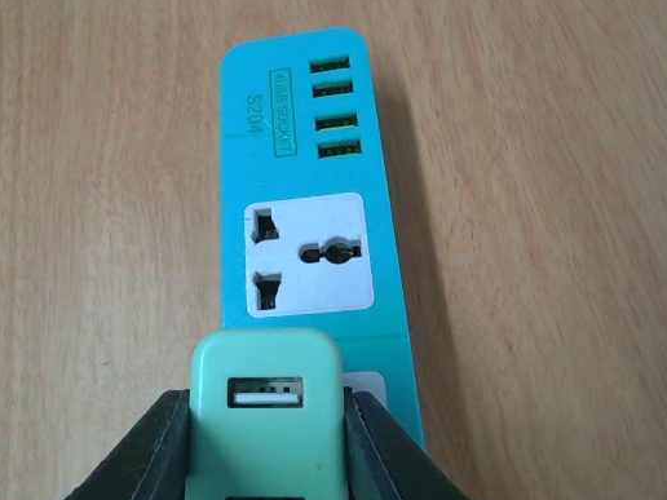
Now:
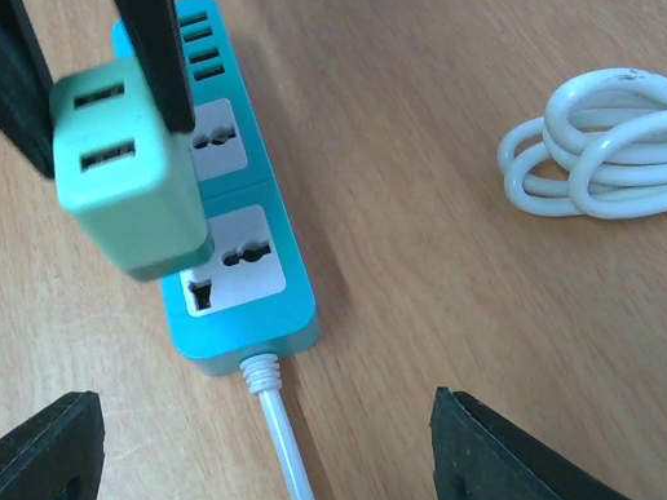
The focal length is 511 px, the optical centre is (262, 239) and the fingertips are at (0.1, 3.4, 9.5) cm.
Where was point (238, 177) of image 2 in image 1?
[357, 320]
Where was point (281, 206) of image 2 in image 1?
[409, 373]
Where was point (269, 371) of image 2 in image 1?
out of view
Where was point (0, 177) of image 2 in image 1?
[65, 213]
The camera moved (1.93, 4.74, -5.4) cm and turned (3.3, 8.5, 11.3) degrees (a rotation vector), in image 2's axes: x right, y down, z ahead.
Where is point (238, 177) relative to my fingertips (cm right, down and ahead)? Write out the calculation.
Match in image 1: (357, 320)
Lens distortion: small
With the camera's turn undone = (357, 320) rotated by (-3.3, -8.5, -11.3) degrees = (298, 336)
Shift in y = 336 − 177 = 159 px
Pixels from centre = 336 − 239 = 97 px
Depth = (focal length × move down − pixels from centre × move ahead) ÷ shift = (511 × 4.74 − 97 × (-5.4)) ÷ 159 = (2422.14 − (-523.8)) ÷ 159 = 2945.94 ÷ 159 = 18.5 cm
Right of the camera = (x − centre x) × depth ÷ focal length = (238 − 262) × 18.5 ÷ 511 = -0.9 cm
Down from the camera = (y − centre y) × depth ÷ focal length = (177 − 239) × 18.5 ÷ 511 = -2.2 cm
Offset = (right, down, depth) − fingertips = (-0.9, -2.2, 18.5) − (0.1, 3.4, 9.5) = (-1.0, -5.6, 9.0) cm
Would the fingertips close on that exact spot? no
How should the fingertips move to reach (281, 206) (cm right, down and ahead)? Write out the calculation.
Match in image 1: (409, 373)
Lens distortion: small
With the camera's turn undone = (409, 373) rotated by (-3.3, -8.5, -11.3) degrees = (357, 376)
Shift in y = 376 − 206 = 170 px
Pixels from centre = 376 − 239 = 137 px
Depth = (focal length × move down − pixels from centre × move ahead) ÷ shift = (511 × 4.74 − 137 × (-5.4)) ÷ 170 = (2422.14 − (-739.8)) ÷ 170 = 3161.94 ÷ 170 = 18.6 cm
Right of the camera = (x − centre x) × depth ÷ focal length = (281 − 262) × 18.6 ÷ 511 = 0.7 cm
Down from the camera = (y − centre y) × depth ÷ focal length = (206 − 239) × 18.6 ÷ 511 = -1.2 cm
Offset = (right, down, depth) − fingertips = (0.7, -1.2, 18.6) − (0.1, 3.4, 9.5) = (0.6, -4.6, 9.1) cm
Would the fingertips close on that exact spot? no
